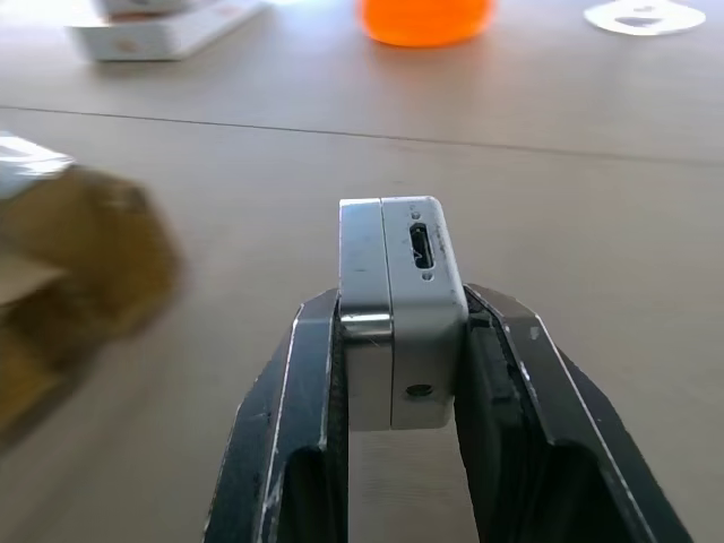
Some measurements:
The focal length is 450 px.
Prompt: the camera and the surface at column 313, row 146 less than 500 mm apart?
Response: yes

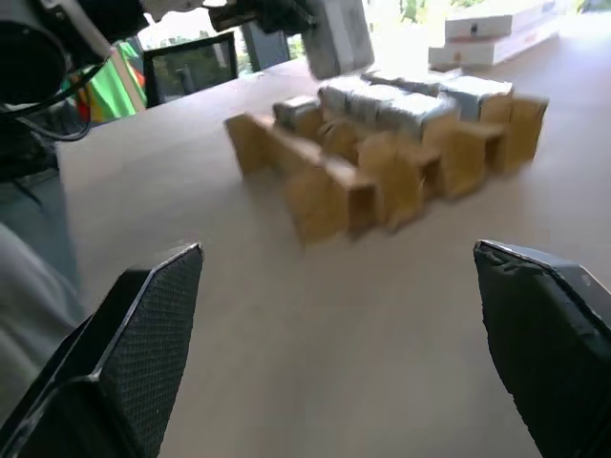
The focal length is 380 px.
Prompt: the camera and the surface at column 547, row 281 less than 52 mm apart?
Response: no

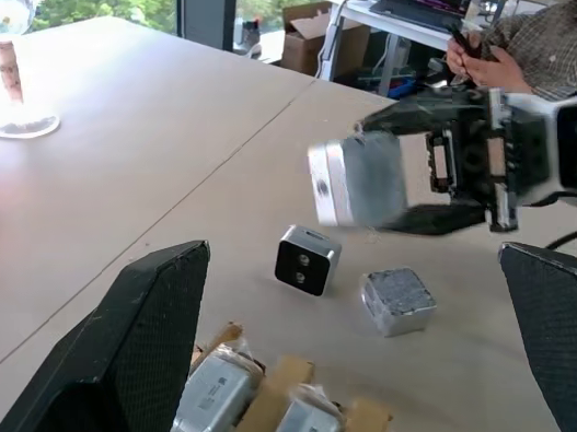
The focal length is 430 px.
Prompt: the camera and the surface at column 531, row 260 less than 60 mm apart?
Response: no

